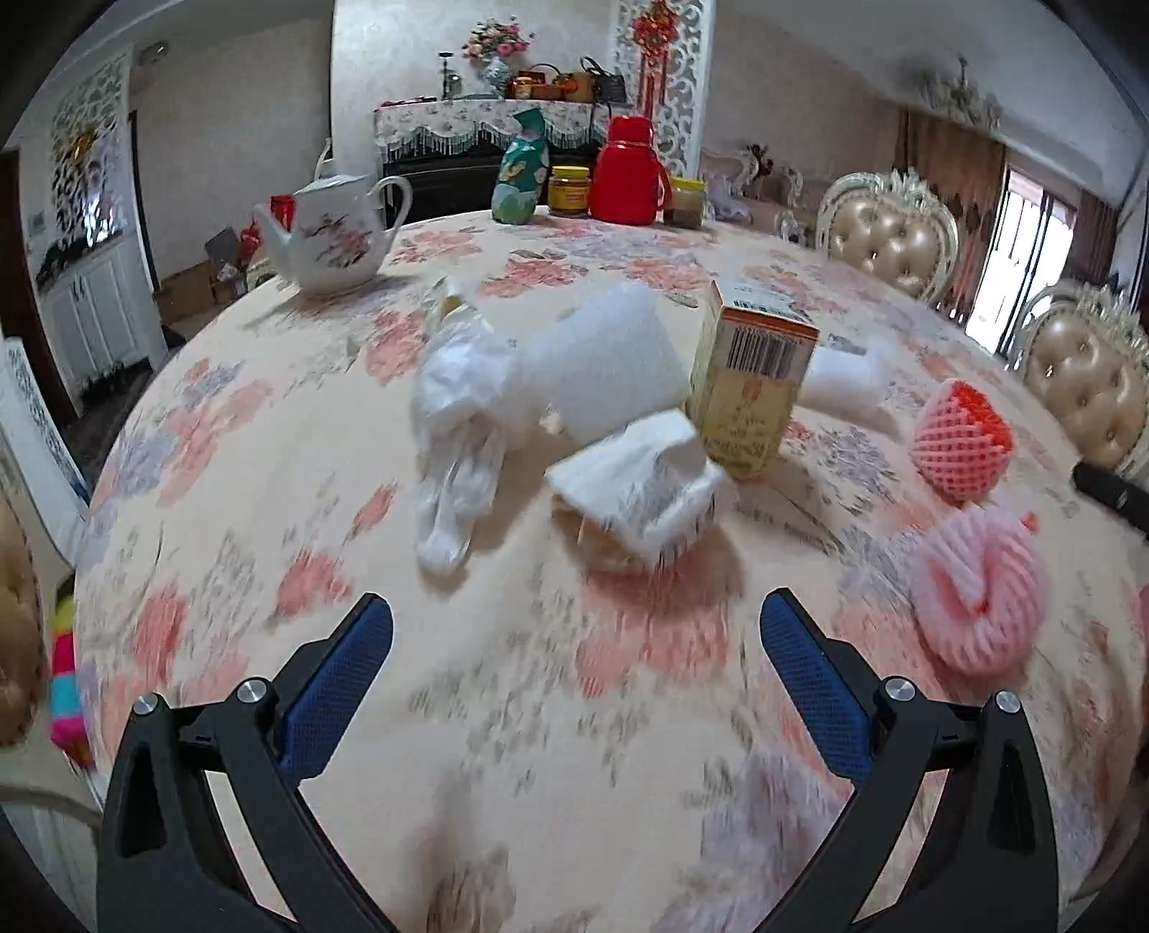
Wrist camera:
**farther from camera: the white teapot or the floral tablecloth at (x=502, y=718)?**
The white teapot.

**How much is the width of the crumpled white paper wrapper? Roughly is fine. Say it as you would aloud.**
Five centimetres.

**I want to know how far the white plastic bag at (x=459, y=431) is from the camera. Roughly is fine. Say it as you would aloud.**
Twenty centimetres.

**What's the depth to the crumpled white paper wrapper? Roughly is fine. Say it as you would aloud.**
Seventeen centimetres.

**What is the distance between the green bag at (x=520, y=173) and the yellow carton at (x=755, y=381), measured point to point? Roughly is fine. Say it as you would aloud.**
Seventy-two centimetres.

